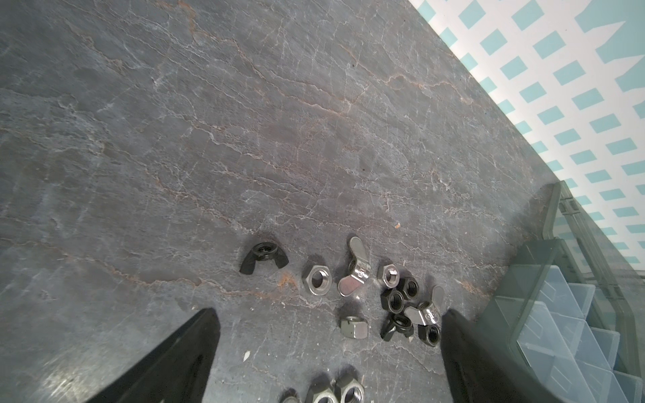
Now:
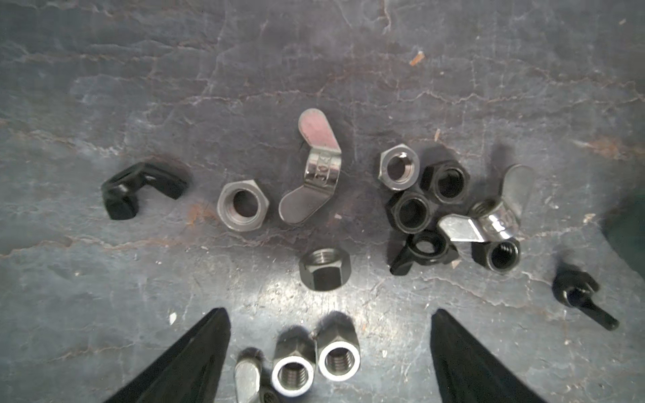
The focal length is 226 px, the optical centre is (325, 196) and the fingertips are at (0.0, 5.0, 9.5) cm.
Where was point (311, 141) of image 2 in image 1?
[355, 253]
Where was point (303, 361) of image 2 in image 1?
[332, 396]
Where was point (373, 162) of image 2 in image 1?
[377, 270]
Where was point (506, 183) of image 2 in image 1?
[433, 294]
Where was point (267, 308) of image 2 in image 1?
[309, 356]
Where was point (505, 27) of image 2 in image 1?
[428, 223]
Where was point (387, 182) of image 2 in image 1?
[385, 282]
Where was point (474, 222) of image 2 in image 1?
[421, 313]
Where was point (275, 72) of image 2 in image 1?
[341, 214]
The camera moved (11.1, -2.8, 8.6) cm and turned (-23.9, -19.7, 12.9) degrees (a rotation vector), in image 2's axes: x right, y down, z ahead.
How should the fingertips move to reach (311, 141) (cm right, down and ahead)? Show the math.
Match in image 1: (355, 253)
Lens distortion: small
With the camera's turn undone = (355, 253) rotated by (23.9, 19.7, -12.9) degrees = (444, 139)
Parallax in x = 444 - 311 = 133 px
Pixels from centre = 444 - 325 = 119 px
Depth = (focal length · move right - pixels from centre · move ahead) / parallax = (226 · 11.1 - 119 · 8.6) / 133 = (2508.6 - 1023.4) / 133 = 1485.2 / 133 = 11.2 cm
Right of the camera ≈ -0.7 cm
Down from the camera ≈ -2.5 cm
Offset = (right, down, depth) - fingertips = (-0.7, -2.5, 11.2) - (0.0, 5.0, 9.5) = (-0.7, -7.5, 1.7) cm
Between the fingers? no
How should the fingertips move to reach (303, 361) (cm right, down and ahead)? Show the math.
Match in image 1: (332, 396)
Lens distortion: small
With the camera's turn undone = (332, 396) rotated by (23.9, 19.7, -12.9) degrees = (433, 265)
Parallax in x = 433 - 303 = 130 px
Pixels from centre = 433 - 325 = 108 px
Depth = (focal length · move right - pixels from centre · move ahead) / parallax = (226 · 11.1 - 108 · 8.6) / 130 = (2508.6 - 928.8) / 130 = 1579.8 / 130 = 12.2 cm
Right of the camera ≈ -1.2 cm
Down from the camera ≈ 8.4 cm
Offset = (right, down, depth) - fingertips = (-1.2, 8.4, 12.2) - (0.0, 5.0, 9.5) = (-1.2, 3.4, 2.7) cm
Between the fingers? no
